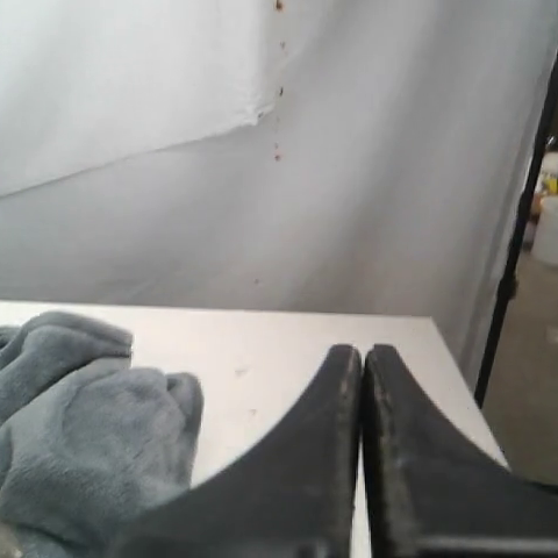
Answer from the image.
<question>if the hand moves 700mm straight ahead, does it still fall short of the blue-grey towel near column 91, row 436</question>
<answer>No.</answer>
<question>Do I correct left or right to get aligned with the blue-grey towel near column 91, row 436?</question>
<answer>Left.</answer>
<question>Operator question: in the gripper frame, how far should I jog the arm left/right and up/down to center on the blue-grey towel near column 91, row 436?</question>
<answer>Left 202mm; down 213mm.</answer>
